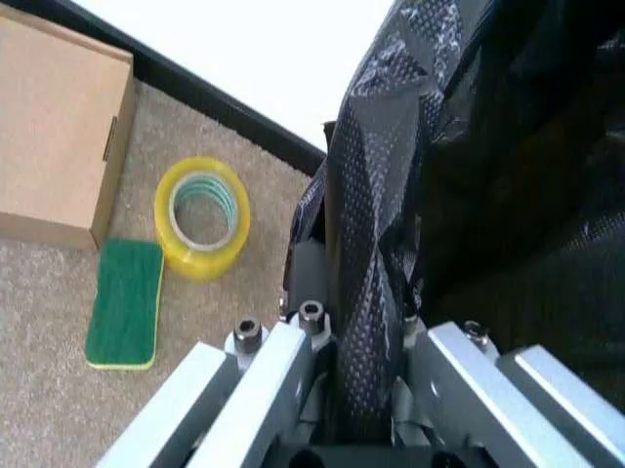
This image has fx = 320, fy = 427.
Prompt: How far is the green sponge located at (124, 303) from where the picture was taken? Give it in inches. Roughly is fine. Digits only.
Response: 14

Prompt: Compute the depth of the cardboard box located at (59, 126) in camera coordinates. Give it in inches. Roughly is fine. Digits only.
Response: 14

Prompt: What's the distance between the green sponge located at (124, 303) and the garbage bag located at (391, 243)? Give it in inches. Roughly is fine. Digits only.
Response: 14

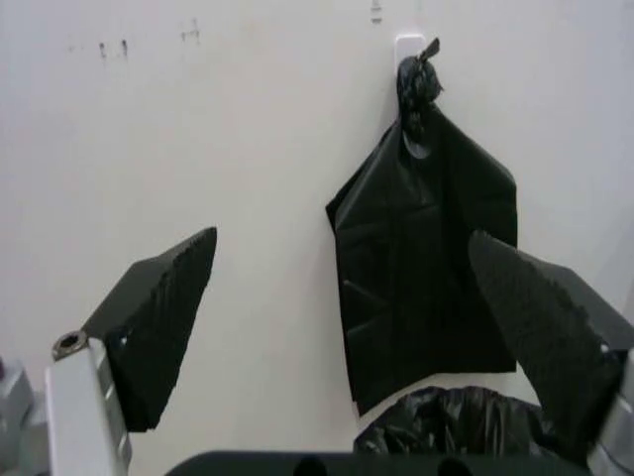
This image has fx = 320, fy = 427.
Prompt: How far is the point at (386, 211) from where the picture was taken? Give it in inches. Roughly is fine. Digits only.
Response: 20

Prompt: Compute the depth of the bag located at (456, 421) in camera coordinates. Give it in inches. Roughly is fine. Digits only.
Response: 17

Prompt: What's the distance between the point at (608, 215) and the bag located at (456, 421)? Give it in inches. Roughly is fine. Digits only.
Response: 18

